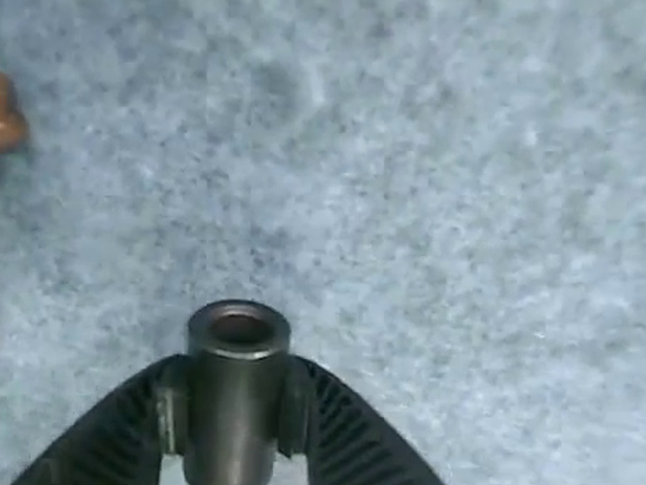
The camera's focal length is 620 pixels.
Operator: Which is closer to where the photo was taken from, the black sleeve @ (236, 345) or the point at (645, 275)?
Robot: The black sleeve @ (236, 345).
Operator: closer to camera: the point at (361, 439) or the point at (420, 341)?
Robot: The point at (361, 439).
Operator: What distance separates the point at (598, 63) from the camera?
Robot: ~117 millimetres.
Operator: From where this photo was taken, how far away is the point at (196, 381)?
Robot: ~112 millimetres.
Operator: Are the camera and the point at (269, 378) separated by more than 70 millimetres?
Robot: Yep.
